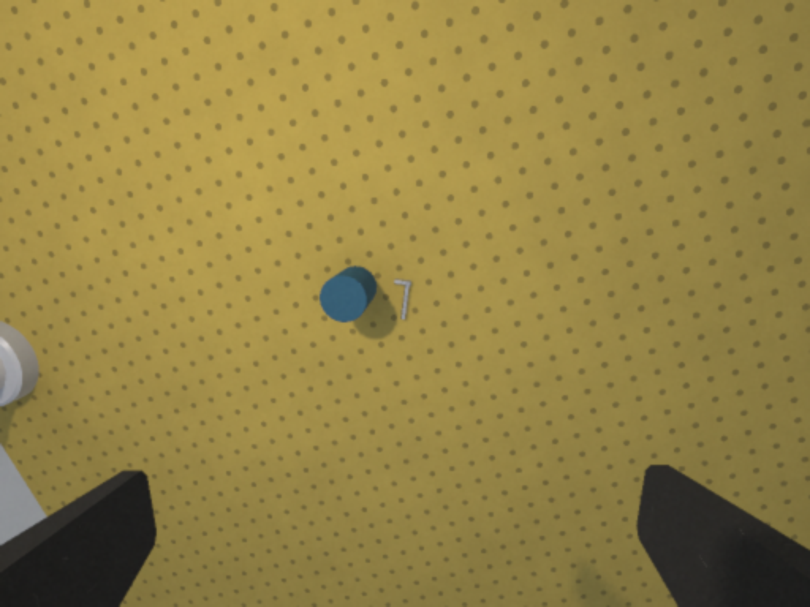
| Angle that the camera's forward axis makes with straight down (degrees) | 15 |
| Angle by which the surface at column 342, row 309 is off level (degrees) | 0 |
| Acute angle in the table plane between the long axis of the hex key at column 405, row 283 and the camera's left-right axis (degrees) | 83 |
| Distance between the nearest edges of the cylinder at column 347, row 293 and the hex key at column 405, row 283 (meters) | 0.016 |
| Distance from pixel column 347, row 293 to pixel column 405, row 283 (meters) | 0.063 |
